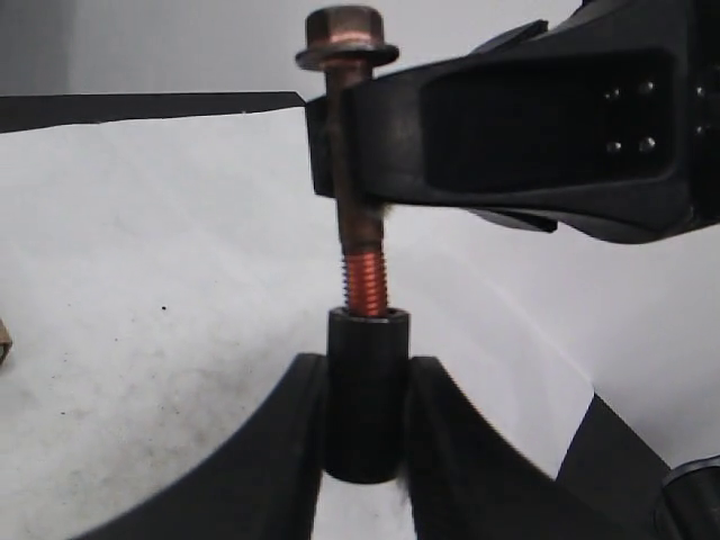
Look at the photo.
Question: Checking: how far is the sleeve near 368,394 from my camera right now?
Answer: 109 millimetres or so.

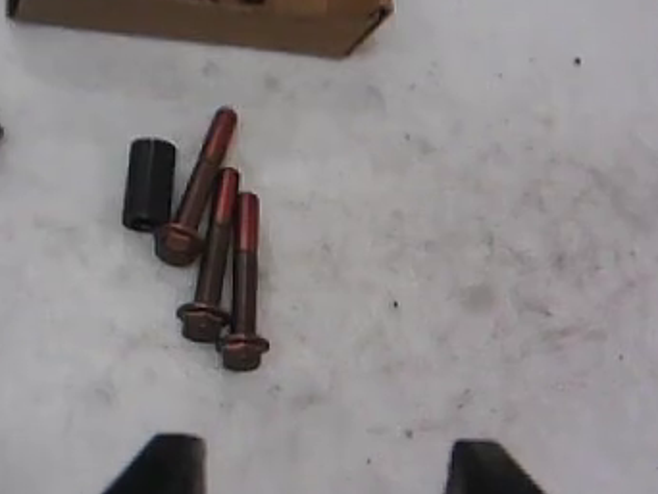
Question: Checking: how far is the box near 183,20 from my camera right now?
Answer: 384 millimetres or so.

